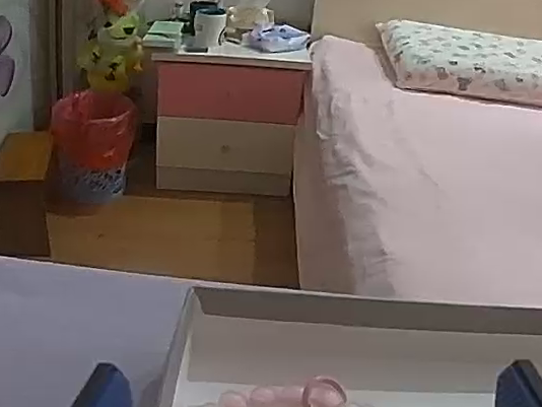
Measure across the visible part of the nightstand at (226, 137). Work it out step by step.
True size ≈ 46.0 cm
Edge pixels: (224, 192), (232, 43)
Size in pixels = √((232 - 224)² + (192 - 43)²) = 149 px
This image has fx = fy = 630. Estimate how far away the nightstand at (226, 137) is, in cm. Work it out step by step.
Distance from the camera = focal length × true size / size in pixels = 630 × 46.0 / 149 = 194.5 cm
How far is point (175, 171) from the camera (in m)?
1.90
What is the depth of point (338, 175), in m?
1.26
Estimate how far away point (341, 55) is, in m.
1.85
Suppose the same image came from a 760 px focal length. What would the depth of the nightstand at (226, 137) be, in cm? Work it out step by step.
Distance from the camera = focal length × true size / size in pixels = 760 × 46.0 / 149 = 234.6 cm
